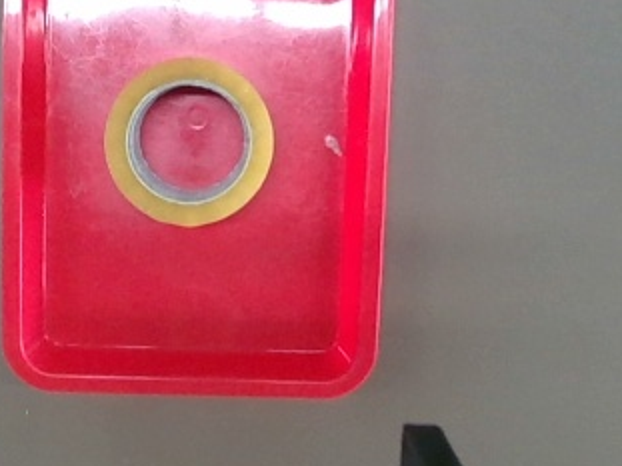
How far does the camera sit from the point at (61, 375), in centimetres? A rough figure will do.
54 centimetres.
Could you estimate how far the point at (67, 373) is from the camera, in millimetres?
543 millimetres.
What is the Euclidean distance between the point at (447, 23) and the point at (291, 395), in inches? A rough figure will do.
11 inches.
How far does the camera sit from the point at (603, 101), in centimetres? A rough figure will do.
58 centimetres.
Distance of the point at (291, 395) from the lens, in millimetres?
560 millimetres.
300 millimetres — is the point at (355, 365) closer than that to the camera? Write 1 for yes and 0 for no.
0
